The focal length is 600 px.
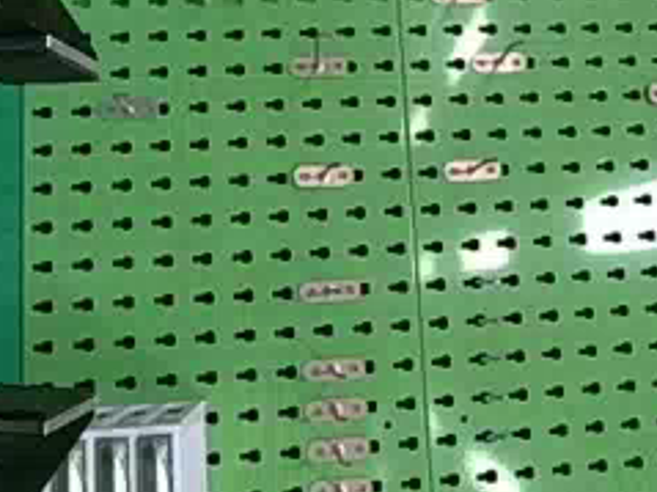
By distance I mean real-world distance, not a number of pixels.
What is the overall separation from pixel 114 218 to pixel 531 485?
637 millimetres

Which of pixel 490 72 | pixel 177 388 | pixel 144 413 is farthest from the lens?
pixel 490 72

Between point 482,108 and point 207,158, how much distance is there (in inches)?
14.81

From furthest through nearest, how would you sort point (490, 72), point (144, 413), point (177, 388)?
point (490, 72), point (177, 388), point (144, 413)

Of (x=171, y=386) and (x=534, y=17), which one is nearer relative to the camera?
(x=171, y=386)

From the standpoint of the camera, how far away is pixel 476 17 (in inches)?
31.95

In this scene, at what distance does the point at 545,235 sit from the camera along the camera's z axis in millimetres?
788

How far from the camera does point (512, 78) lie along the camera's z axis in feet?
2.643

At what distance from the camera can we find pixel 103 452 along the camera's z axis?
598 mm

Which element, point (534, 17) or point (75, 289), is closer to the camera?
point (75, 289)

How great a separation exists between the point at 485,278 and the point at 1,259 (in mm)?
597

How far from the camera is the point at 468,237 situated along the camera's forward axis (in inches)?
30.82

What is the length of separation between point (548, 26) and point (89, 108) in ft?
2.094

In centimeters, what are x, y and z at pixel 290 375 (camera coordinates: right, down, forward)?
(-4.9, 16.8, 77.9)

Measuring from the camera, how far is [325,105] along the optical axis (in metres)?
0.791

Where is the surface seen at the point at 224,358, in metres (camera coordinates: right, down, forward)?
(-0.131, 0.142, 0.759)

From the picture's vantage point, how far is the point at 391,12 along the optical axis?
0.806 m

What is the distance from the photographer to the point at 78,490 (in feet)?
1.929

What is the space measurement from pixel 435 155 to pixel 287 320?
294mm

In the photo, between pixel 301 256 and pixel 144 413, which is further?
pixel 301 256

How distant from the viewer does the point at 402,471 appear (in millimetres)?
755

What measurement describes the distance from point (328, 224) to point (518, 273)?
0.261m

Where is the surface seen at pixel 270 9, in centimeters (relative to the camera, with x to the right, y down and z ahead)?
(-7.8, -32.1, 80.0)
